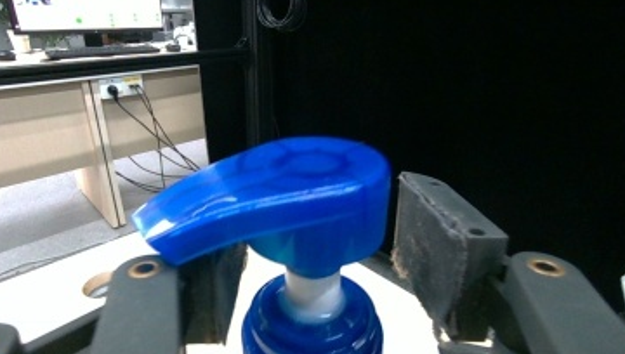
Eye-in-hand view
[request] Quick check: how far is the surface at (91, 196) from the surface at (98, 6)?
[a] 1.4 feet [b] 0.3 feet [c] 3.0 feet [d] 0.7 feet
[reply] c
[request] Distance of the surface at (98, 6) from the lens?
[a] 5.2 feet [b] 10.8 feet
[reply] a
[request] How far is it from the surface at (188, 233) over to the surface at (573, 151)?
[a] 6.1 feet [b] 11.7 feet [c] 1.6 feet [d] 3.2 feet
[reply] d
